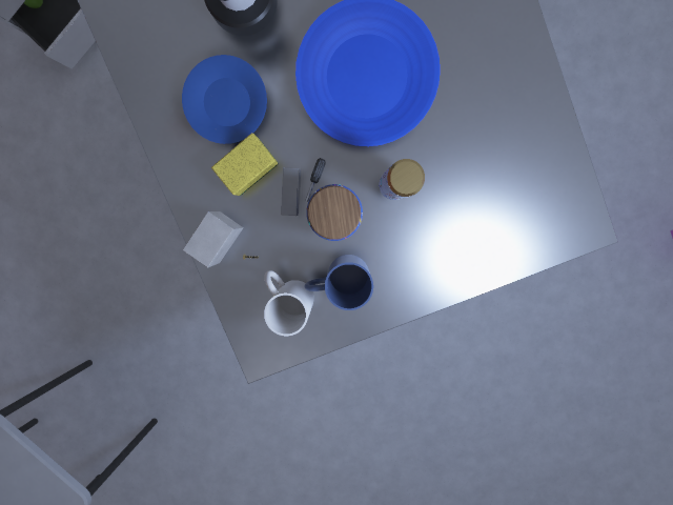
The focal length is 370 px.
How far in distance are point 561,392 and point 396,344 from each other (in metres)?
0.730

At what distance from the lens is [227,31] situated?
0.624 metres

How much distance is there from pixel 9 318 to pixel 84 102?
97.8cm

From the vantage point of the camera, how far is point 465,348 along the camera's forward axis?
1572 millimetres

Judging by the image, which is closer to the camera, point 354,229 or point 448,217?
point 354,229

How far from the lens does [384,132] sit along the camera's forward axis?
24.72 inches

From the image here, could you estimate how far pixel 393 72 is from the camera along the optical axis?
628 mm

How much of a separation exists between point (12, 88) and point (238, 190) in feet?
5.083

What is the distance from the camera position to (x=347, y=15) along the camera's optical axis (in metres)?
0.610

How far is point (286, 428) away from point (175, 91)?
1443 millimetres

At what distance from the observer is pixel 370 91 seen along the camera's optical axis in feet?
2.074

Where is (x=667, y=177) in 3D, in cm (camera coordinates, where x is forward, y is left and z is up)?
(147.8, -131.6, 29.9)

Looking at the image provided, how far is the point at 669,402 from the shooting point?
1.576m

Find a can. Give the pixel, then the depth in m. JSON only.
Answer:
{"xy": [402, 180], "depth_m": 0.519}

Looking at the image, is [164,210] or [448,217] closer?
[448,217]

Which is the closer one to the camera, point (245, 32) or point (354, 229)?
point (354, 229)

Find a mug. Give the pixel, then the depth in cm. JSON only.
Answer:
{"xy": [345, 283], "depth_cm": 66.9}

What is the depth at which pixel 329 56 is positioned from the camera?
627mm

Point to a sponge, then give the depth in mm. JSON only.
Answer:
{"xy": [244, 165], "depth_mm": 616}

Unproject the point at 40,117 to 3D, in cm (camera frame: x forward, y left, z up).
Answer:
(151.1, 120.4, 55.0)
